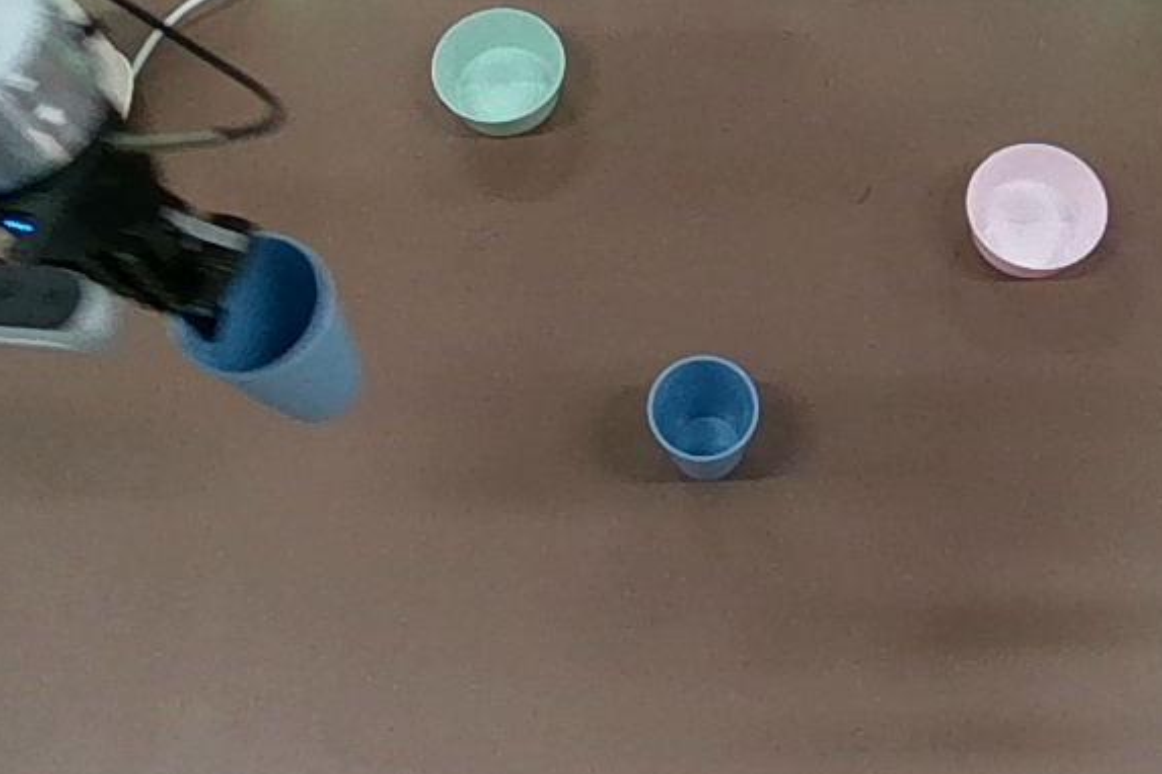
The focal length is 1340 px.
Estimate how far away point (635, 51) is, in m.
1.250
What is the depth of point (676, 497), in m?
1.099
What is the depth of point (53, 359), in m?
1.155
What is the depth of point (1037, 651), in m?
1.052
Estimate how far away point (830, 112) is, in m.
1.233
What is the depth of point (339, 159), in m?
1.226
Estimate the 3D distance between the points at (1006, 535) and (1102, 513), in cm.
7.9
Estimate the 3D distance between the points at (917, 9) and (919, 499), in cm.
48.3
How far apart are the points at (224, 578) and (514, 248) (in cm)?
36.8
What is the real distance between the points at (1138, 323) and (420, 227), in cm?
63.5
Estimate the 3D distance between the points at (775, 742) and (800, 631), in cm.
8.7
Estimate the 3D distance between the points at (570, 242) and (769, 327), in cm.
19.6
